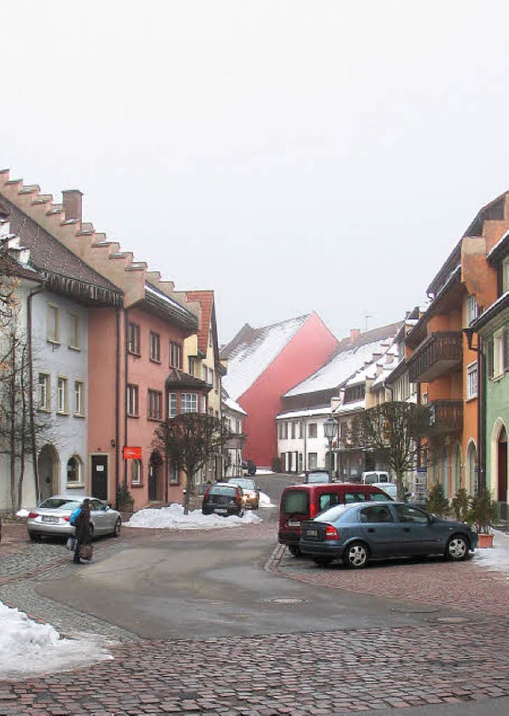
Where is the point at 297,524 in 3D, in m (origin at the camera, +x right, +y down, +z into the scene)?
(1.09, 4.17, 25.28)

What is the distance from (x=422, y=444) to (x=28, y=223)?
826 inches

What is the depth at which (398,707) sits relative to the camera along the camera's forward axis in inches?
325

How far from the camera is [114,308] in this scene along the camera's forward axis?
46.1m

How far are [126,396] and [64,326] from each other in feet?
15.5

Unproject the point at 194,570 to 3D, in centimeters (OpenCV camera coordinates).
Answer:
(-131, 464, 2191)

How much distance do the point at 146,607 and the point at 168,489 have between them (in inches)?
1489

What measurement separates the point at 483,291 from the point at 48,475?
65.7ft

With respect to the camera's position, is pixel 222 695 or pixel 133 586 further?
pixel 133 586

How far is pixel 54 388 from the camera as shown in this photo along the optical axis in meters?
42.1

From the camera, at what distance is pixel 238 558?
24969 millimetres

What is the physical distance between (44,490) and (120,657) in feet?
109

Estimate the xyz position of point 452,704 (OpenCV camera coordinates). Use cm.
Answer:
(164, 287, 834)

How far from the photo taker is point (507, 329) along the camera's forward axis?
3062 centimetres

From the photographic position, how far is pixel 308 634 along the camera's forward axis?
12.4 m

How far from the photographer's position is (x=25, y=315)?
38812mm

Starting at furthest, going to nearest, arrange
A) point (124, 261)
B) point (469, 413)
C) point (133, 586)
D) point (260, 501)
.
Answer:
point (260, 501) → point (124, 261) → point (469, 413) → point (133, 586)

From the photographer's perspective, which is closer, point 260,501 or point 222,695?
point 222,695

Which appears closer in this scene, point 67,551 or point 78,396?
point 67,551

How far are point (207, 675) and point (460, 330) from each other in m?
32.5

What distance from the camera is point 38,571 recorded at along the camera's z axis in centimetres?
2153

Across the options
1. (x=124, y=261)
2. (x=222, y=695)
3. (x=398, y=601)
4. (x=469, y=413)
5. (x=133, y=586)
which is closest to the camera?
(x=222, y=695)

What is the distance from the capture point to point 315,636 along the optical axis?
482 inches
